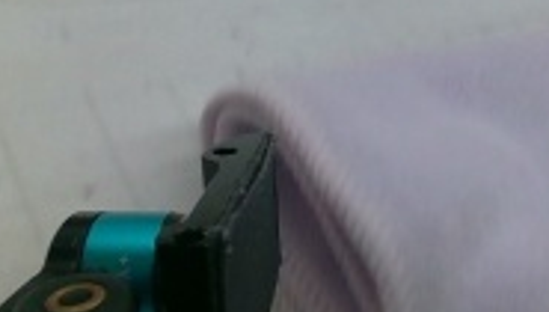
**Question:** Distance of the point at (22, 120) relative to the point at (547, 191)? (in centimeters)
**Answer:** Around 13.3 cm

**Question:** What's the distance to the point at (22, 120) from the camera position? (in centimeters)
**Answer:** Around 14.6 cm

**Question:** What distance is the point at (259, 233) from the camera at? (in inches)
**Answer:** Around 3.4 in

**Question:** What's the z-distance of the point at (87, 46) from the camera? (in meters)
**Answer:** Around 0.164 m

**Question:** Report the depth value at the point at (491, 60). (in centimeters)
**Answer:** Around 20.3 cm

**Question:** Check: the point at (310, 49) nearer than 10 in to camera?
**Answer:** Yes

